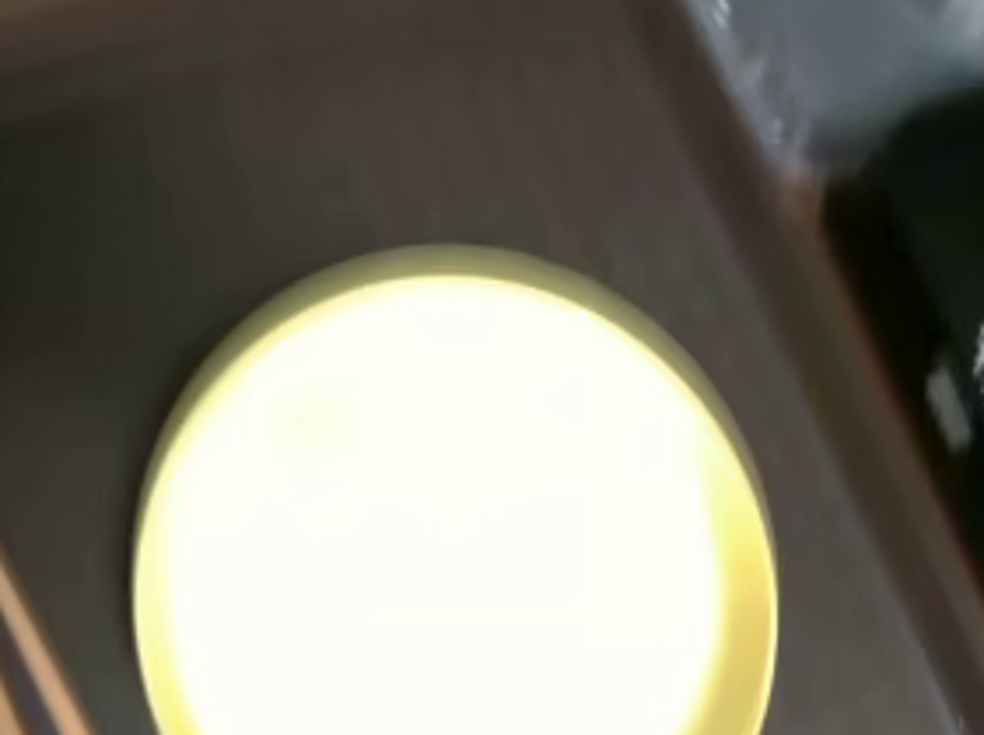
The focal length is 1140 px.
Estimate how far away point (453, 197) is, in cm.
36.1
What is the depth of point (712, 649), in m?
0.351
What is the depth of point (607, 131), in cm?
37.6
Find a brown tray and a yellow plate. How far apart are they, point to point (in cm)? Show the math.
Brown tray: pixel (50, 211), depth ≈ 33.3 cm
Yellow plate: pixel (453, 582), depth ≈ 33.9 cm
Difference across the image ≈ 16.1 cm
Depth difference = 33.9 - 33.3 = 0.6 cm
Straight-line distance = √(difference across the image² + depth difference²) = √(16.1² + 0.6²) = 16.1 cm
